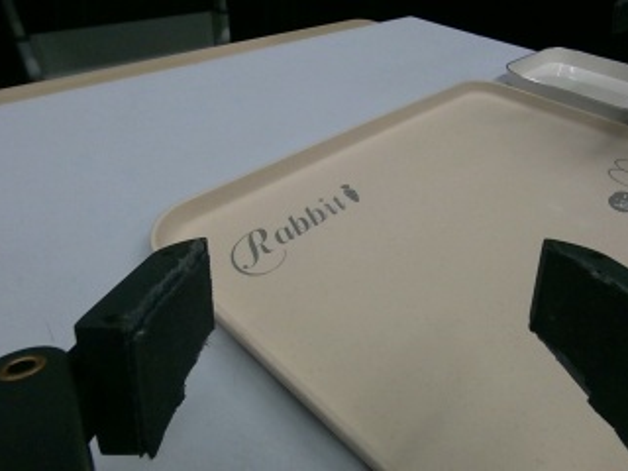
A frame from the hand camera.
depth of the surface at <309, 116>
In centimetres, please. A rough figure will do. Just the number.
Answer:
38
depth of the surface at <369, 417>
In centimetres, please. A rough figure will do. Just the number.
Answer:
17
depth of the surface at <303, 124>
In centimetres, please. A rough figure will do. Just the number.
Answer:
36
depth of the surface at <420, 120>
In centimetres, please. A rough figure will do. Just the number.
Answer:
37
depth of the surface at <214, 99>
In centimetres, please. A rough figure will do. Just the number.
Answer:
39
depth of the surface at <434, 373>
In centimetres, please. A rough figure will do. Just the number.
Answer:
18
